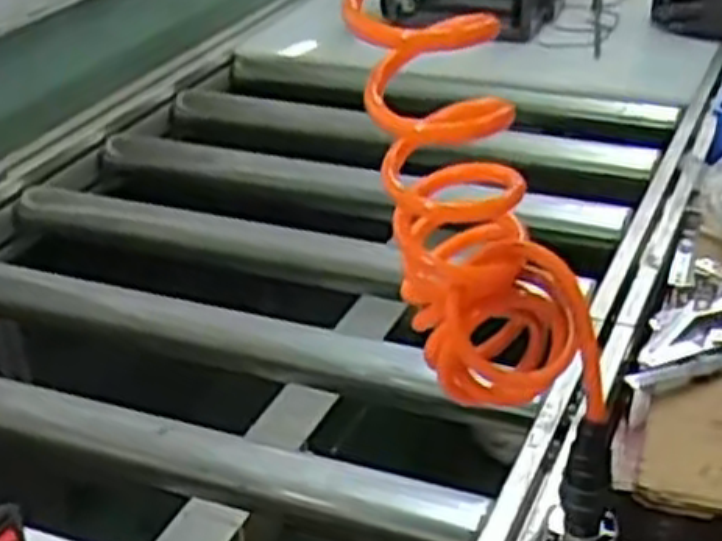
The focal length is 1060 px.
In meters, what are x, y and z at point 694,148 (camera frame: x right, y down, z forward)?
(0.321, -0.114, 1.026)

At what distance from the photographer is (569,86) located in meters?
1.260

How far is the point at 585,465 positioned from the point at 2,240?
790 millimetres

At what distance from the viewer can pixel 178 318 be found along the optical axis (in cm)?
88.7

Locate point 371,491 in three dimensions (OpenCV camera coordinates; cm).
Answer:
(0.8, 14.6, 68.5)

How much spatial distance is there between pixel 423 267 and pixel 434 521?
0.252 metres

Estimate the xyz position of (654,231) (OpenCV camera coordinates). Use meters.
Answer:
(0.259, -0.033, 0.937)

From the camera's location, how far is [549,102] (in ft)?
4.096

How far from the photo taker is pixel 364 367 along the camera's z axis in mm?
821

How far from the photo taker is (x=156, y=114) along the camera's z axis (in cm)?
125.6

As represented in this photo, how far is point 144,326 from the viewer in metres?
0.901

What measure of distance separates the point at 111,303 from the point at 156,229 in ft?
0.447

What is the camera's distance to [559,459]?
2.257ft

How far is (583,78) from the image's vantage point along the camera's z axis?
127.6 cm

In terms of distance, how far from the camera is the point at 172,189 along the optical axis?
1.184 metres

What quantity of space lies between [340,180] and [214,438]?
0.439 metres
